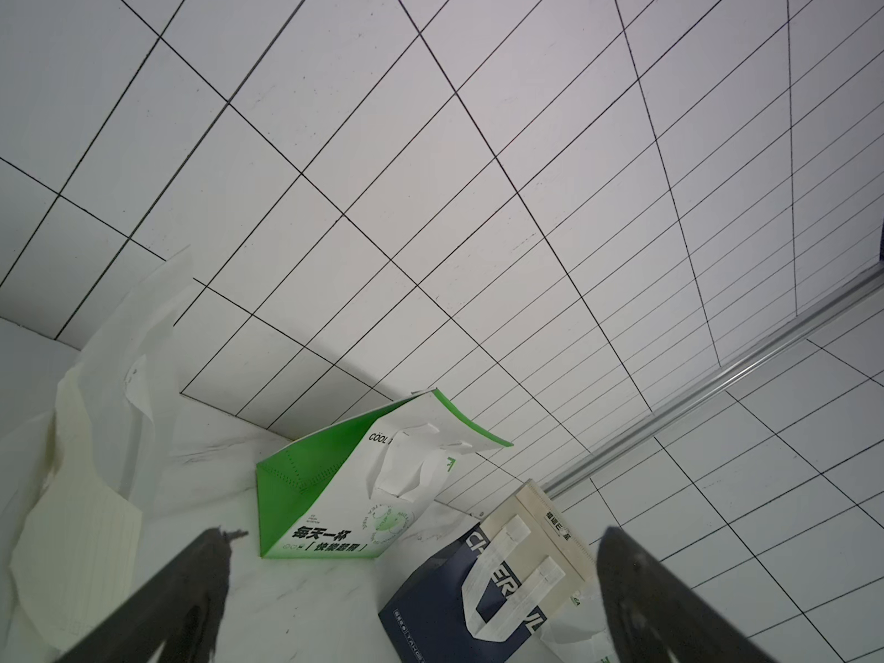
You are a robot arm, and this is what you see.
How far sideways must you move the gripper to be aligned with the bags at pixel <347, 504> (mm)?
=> 64 millimetres to the left or so.
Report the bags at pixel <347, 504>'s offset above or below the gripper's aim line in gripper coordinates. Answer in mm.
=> Shift 272 millimetres down.
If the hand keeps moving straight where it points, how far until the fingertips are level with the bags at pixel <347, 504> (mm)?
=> The bags at pixel <347, 504> are 239 millimetres ahead.
